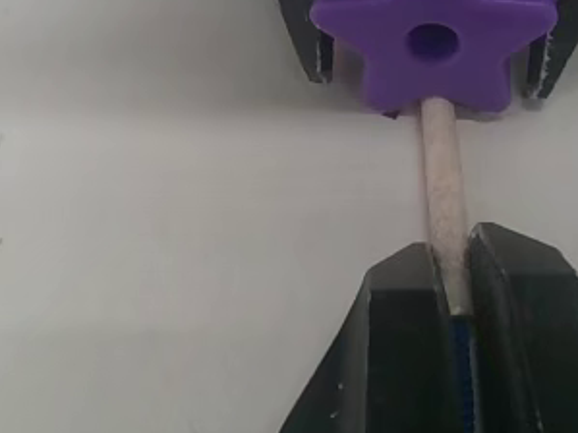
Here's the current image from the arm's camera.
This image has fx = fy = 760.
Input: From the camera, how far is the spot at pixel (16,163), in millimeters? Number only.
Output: 125
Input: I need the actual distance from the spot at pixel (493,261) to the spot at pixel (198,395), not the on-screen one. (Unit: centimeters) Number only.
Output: 4.2
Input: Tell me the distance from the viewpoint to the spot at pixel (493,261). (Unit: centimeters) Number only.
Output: 8.4
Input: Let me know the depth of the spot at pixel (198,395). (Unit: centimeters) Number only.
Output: 10.0
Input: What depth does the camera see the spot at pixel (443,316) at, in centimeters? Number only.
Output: 7.5
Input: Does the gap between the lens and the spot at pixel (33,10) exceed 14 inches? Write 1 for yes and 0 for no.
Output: 0
